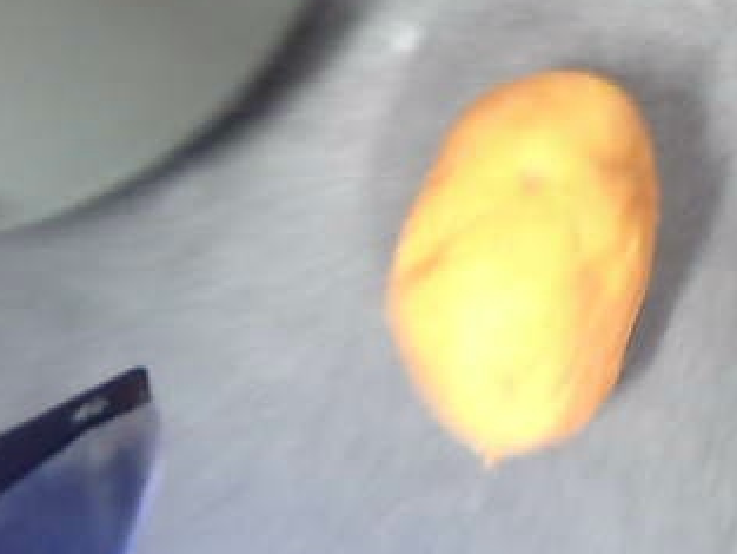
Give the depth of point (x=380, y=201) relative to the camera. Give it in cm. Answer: 31.5
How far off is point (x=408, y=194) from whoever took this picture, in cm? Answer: 31.2
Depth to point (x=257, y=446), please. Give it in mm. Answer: 319
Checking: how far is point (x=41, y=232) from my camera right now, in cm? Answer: 35.4
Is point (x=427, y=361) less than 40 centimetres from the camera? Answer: Yes
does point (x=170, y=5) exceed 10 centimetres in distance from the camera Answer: Yes
